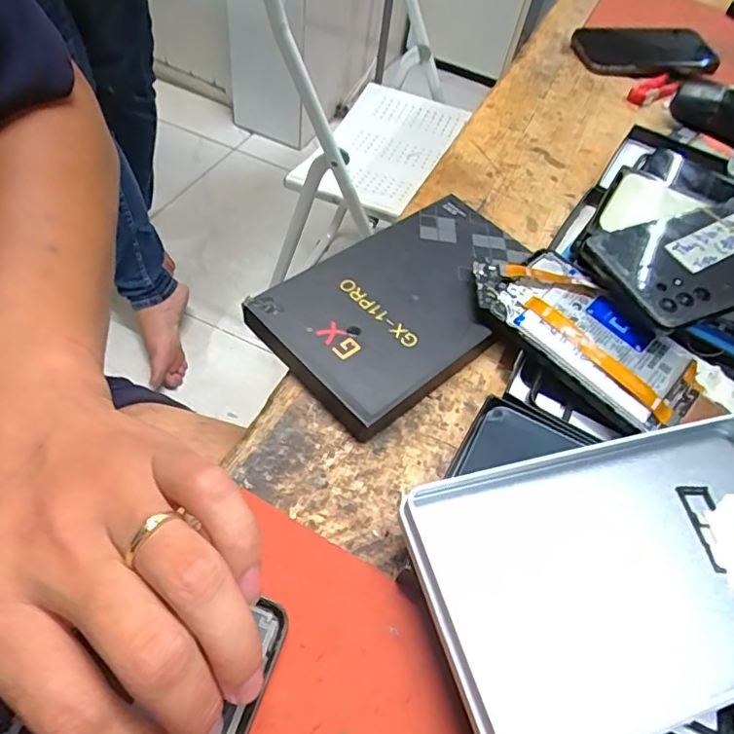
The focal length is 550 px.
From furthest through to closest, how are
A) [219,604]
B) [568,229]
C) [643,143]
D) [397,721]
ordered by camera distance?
1. [643,143]
2. [568,229]
3. [397,721]
4. [219,604]

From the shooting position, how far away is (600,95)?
49.9 cm

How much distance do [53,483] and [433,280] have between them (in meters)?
0.213

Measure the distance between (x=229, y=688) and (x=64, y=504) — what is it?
0.077 metres

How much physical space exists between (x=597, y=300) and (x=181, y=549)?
0.251m

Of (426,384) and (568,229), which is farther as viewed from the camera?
(568,229)

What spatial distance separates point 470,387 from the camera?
296mm

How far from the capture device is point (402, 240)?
334 mm

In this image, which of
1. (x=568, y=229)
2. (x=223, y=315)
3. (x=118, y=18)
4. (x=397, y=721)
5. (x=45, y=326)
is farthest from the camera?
(x=223, y=315)

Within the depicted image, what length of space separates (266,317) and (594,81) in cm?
42.4

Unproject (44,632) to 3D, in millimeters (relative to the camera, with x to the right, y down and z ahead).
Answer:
(-94, 77, 160)

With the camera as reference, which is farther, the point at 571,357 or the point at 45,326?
the point at 571,357

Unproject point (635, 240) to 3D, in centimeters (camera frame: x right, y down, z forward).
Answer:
(15.5, -7.3, 31.7)

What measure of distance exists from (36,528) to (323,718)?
0.117 m

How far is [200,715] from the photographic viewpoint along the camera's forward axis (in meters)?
0.163

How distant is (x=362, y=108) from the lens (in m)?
1.087

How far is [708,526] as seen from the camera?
237 millimetres

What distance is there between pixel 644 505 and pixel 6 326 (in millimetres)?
283

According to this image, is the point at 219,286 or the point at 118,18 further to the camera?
the point at 219,286

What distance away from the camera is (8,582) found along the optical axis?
15.9 cm

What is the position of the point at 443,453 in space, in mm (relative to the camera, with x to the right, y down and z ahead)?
(38, 42, 270)

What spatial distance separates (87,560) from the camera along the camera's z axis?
16.2 cm

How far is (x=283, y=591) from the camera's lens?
21.6 cm
